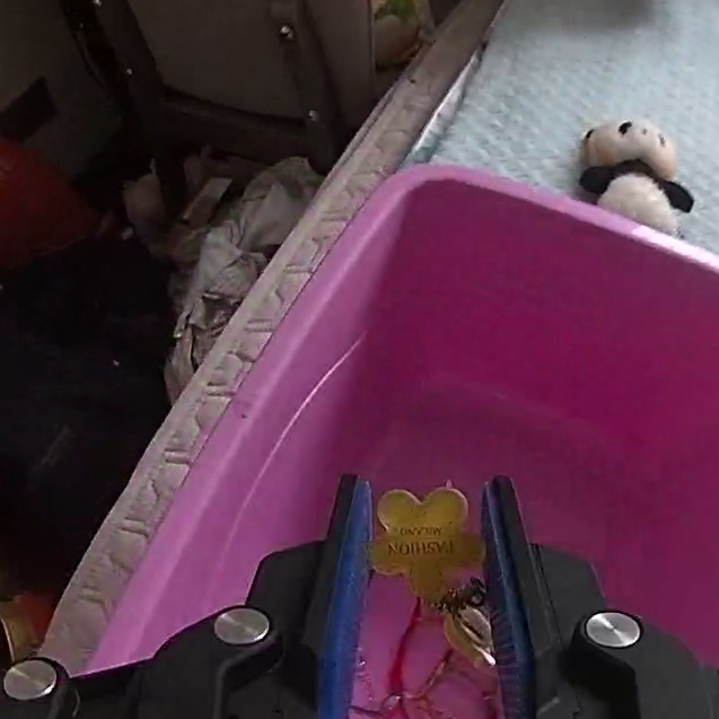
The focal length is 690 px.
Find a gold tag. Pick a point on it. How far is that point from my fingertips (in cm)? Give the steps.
Where the fingertips would meet: pixel (425, 504), depth ≈ 13.1 cm
Gold tag: pixel (422, 543), depth ≈ 12.1 cm
Ahead = object depth − fingertip depth = 12.1 − 13.1 = -1.0 cm
Right of the fingertips ≈ 0.0 cm
Down from the fingertips ≈ 0.5 cm
Distance = √(ahead² + right² + down²) = √((-1.0)² + 0.0² + 0.5²) = 1.1 cm
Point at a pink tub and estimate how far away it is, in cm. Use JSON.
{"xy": [479, 329], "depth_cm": 44.3}
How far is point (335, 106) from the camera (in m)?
0.759
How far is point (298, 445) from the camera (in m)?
0.345
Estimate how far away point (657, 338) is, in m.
0.385
